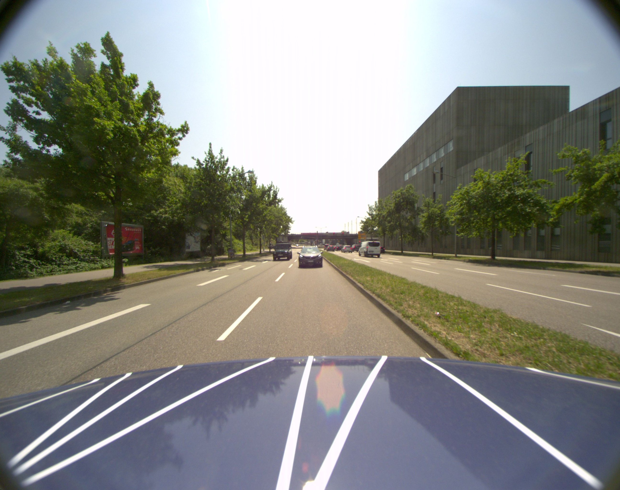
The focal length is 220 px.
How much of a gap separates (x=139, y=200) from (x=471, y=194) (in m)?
25.4

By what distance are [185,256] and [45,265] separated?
42.4 feet

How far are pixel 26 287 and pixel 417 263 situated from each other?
24.0 metres

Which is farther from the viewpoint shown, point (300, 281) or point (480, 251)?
point (480, 251)

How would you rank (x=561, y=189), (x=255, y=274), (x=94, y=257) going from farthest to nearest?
1. (x=561, y=189)
2. (x=94, y=257)
3. (x=255, y=274)

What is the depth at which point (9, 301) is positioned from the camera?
692 centimetres

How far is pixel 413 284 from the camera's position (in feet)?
27.9

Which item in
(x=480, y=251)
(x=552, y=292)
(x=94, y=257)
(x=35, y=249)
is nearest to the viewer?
(x=552, y=292)

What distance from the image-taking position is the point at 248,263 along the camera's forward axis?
21902 mm

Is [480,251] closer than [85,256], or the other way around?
[85,256]

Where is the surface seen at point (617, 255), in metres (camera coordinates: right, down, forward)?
(23.75, 0.63, 16.91)

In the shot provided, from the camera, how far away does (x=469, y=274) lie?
12.1m

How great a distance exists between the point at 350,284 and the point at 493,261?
62.8ft

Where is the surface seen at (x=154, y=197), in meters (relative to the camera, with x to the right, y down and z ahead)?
(-8.85, -2.80, 12.32)

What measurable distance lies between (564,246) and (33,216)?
130 ft

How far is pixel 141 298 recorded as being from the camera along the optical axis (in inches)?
299

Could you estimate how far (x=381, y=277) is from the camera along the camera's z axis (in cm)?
901

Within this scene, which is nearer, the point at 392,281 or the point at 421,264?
the point at 392,281

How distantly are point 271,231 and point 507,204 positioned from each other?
33254 millimetres

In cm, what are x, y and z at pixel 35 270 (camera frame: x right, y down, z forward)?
(-1721, 143, 1360)

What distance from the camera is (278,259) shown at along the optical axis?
25557 mm

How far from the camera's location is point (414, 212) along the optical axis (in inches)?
1491

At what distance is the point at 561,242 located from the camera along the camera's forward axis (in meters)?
20.6
